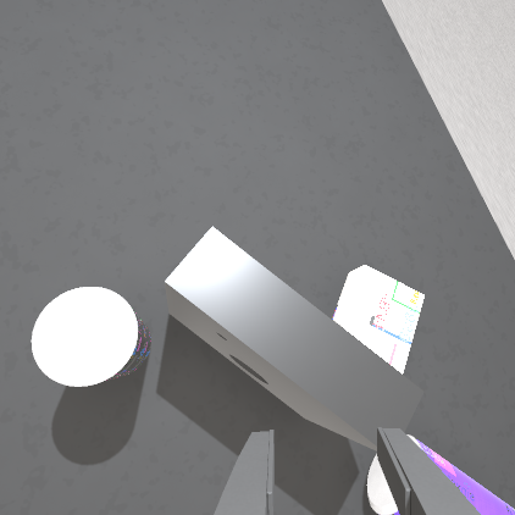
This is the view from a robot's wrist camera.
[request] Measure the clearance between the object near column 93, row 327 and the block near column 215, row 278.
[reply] 2 cm
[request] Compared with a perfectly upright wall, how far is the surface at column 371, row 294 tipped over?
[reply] 90°
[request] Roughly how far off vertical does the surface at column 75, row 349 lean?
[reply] 90°
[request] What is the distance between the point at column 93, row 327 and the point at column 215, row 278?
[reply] 7 cm
